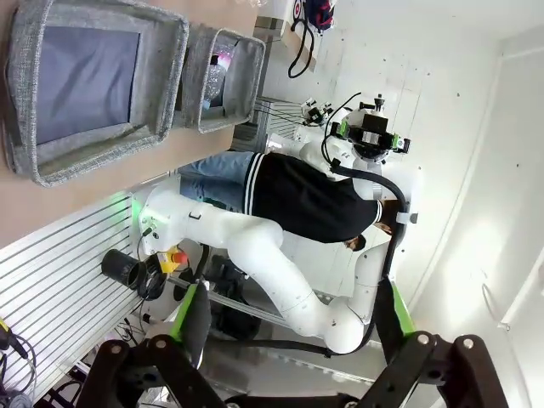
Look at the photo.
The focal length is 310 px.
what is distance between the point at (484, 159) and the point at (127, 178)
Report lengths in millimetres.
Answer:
3443 millimetres
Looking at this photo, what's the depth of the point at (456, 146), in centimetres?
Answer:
303.4 centimetres
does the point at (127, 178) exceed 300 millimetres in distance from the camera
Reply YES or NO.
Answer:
YES
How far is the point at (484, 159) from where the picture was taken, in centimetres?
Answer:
277.2 centimetres
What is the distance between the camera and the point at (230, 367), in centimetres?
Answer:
291.7 centimetres
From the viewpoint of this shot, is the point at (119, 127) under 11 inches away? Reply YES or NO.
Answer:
NO
